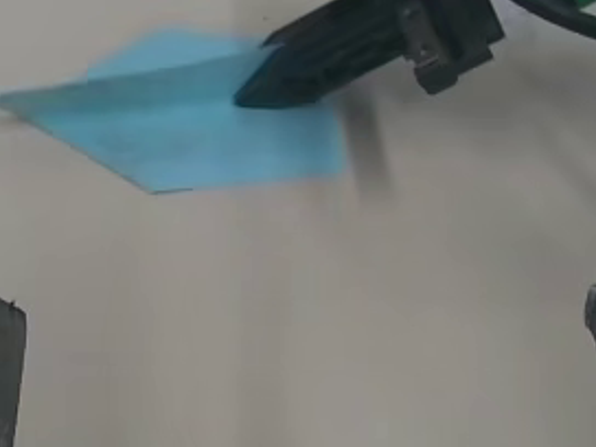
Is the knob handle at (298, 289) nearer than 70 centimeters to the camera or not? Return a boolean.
not in the image
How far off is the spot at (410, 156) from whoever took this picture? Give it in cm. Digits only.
35.0
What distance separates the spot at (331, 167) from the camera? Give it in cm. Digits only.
34.4
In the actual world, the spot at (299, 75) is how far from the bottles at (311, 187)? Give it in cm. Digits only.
not in this picture
